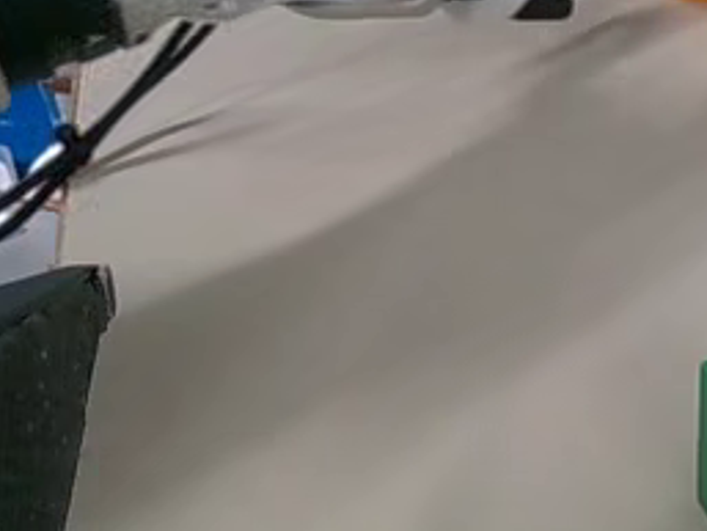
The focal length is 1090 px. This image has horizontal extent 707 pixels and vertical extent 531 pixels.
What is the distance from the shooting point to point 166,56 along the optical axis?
1.509ft

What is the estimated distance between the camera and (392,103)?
1.433 feet

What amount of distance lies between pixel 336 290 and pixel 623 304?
8.5 cm

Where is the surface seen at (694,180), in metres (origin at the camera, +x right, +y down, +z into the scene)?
(0.114, -0.029, 0.353)

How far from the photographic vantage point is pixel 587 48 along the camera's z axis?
1.510 feet

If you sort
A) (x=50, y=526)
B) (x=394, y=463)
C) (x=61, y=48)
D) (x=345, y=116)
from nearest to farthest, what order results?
(x=50, y=526) < (x=394, y=463) < (x=61, y=48) < (x=345, y=116)

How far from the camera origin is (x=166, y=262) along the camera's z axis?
1.159ft

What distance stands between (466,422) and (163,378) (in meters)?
0.086

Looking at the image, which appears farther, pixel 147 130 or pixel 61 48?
pixel 147 130

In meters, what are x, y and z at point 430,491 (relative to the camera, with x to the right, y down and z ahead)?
(0.018, 0.051, 0.251)

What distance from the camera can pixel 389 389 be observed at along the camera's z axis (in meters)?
0.285

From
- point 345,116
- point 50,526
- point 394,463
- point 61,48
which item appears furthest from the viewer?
point 345,116

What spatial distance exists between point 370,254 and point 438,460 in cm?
9.8

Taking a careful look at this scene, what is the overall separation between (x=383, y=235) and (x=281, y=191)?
5.2cm

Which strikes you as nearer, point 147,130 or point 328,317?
point 328,317

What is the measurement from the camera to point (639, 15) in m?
0.488

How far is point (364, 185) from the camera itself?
38.0 centimetres

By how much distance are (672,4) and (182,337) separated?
0.301m

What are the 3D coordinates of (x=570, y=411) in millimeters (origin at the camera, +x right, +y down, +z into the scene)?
(54, 36, 266)

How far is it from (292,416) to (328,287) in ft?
0.190

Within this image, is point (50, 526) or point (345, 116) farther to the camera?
point (345, 116)

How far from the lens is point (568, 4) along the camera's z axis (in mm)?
439

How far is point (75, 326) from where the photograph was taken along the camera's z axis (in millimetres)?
94
